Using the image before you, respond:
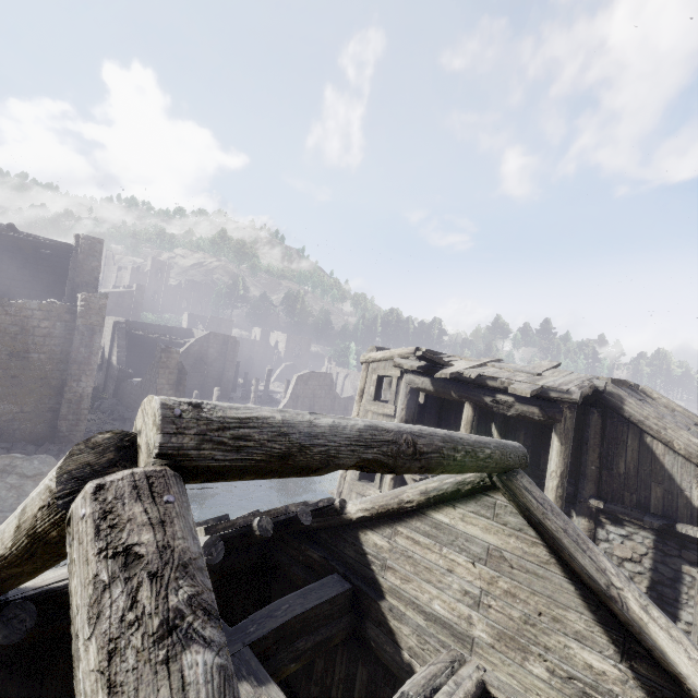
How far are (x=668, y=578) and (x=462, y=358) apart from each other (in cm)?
702

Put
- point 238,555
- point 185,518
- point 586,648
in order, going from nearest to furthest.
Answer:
point 185,518 → point 586,648 → point 238,555

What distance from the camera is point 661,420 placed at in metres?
8.36

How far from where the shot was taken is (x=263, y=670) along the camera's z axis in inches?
154

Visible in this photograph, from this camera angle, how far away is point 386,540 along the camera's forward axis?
577 centimetres

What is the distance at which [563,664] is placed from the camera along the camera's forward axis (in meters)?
4.04

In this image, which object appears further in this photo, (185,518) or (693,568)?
(693,568)

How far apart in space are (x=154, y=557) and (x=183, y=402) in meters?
0.76

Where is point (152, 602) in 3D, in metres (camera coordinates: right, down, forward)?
(-0.66, 0.86, 1.18)

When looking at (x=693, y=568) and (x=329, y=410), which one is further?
(x=329, y=410)

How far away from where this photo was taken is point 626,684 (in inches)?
145

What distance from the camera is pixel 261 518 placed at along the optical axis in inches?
195

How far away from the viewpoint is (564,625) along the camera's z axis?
4.11 m

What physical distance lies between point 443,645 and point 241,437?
499cm

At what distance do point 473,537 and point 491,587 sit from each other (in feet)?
1.99

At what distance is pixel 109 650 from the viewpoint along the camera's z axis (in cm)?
107

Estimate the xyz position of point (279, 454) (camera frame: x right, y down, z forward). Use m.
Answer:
(-0.42, 0.63, 2.09)

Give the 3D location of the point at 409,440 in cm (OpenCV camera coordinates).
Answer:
(53, 80, 305)

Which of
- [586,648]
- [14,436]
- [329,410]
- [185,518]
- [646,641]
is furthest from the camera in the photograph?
[329,410]

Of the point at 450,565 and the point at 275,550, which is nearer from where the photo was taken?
the point at 450,565

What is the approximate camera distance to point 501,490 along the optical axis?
480 cm

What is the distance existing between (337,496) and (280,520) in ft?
24.1

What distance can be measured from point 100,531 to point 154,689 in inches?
21.7
